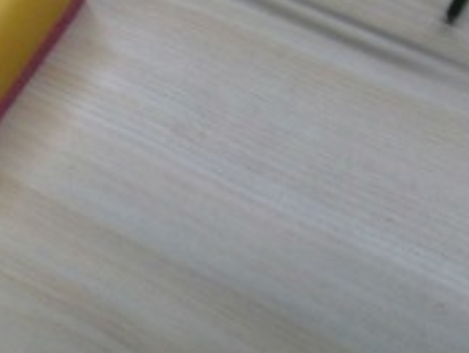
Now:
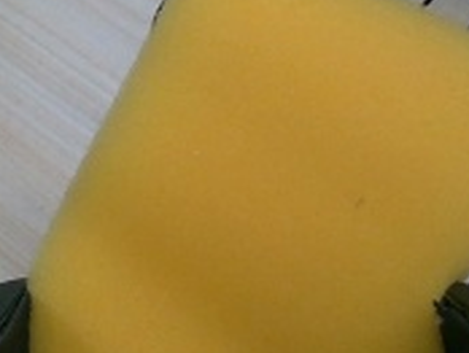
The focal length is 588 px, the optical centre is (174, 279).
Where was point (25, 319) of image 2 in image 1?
on the gripper
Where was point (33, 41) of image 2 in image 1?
out of view
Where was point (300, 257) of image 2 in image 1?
out of view
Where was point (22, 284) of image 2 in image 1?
on the gripper
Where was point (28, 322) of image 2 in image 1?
on the gripper
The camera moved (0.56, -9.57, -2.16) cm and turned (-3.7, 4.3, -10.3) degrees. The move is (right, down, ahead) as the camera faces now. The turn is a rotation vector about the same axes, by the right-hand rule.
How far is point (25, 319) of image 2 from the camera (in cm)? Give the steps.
In image 1: it moves with the camera, so can't triangulate
Depth ≈ 9.2 cm
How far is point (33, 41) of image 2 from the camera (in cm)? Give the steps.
In image 1: out of view, so can't triangulate
Depth ≈ 23.6 cm
